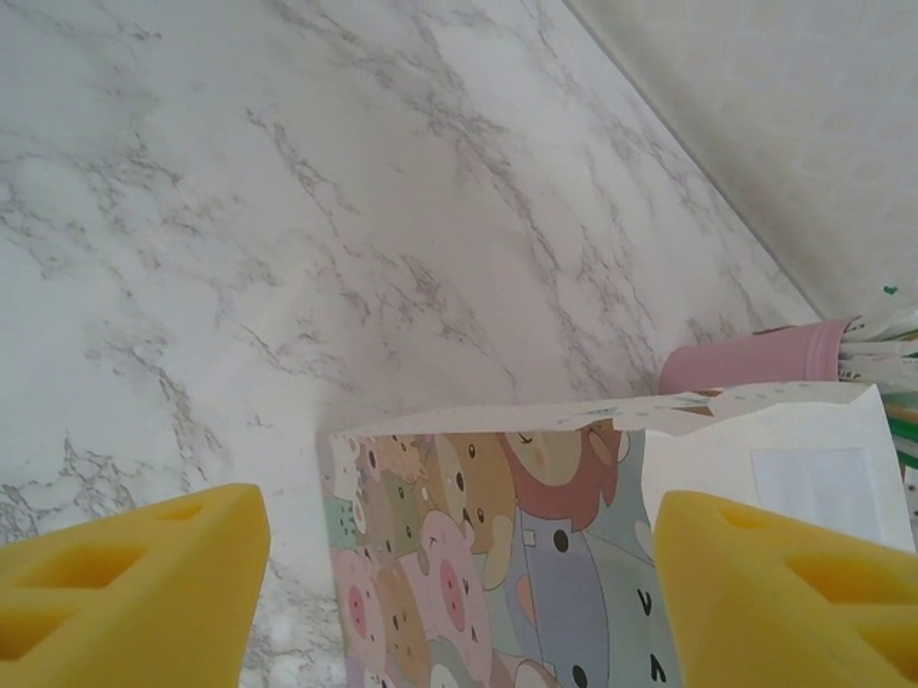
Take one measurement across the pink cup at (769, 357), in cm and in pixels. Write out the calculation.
Real span ≈ 15.1 cm
Edge pixels: (663, 369), (838, 350)
Apparent span = √((838 - 663)² + (369 - 350)²) = 176 px
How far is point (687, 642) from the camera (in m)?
0.083
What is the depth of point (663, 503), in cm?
9.2
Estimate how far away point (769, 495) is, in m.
0.156
